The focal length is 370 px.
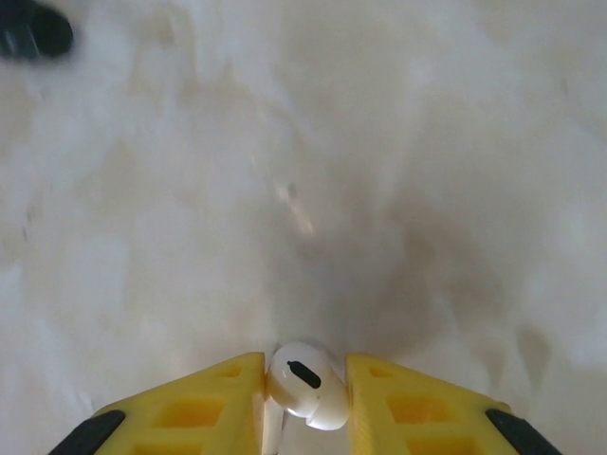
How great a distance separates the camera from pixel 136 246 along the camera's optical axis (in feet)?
0.348

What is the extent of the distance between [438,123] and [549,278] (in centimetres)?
4.7

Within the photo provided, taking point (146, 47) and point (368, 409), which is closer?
point (368, 409)

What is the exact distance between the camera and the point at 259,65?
104 mm

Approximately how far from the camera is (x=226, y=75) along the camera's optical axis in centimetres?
10.5

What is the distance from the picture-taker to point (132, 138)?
0.354ft

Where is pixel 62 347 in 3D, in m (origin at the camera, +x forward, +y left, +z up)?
(0.107, 0.070, -0.034)

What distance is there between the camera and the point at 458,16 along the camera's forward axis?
0.097 m

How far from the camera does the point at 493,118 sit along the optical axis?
9.5 cm

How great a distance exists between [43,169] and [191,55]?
5.6 centimetres

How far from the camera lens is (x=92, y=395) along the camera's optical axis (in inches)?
4.14

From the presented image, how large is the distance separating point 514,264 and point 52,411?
13.3 cm

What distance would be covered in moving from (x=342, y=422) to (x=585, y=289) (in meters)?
0.067

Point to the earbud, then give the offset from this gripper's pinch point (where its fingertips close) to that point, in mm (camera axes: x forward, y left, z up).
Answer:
[302, 384], offset (-7, 1, 0)

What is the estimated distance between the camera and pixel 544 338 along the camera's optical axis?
9.0cm

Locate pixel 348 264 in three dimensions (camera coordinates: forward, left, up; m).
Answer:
(0.098, -0.012, -0.009)

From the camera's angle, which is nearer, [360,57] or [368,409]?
[368,409]

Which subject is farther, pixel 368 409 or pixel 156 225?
pixel 156 225
